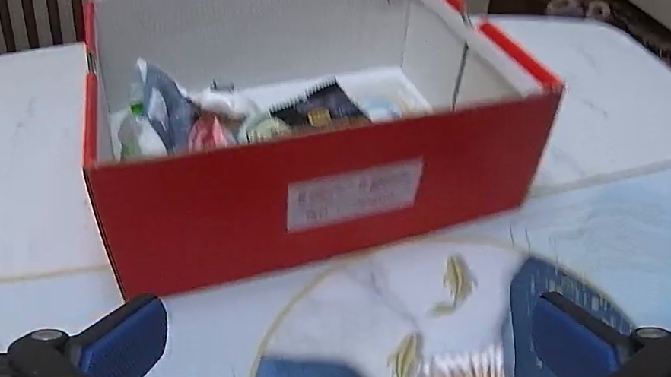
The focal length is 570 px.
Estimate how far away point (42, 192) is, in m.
0.380
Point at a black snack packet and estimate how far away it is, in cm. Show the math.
Position in the image: (324, 106)
Opposite edges: (270, 114), (352, 101)
Size in the image = √((352 - 270)² + (114 - 101)²) = 83 px
Real size ≈ 5.5 cm
Distance from the camera = focal length × real size / size in the image = 570 × 5.5 / 83 = 37.8 cm
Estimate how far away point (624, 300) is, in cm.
34.5
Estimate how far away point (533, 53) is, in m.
0.608
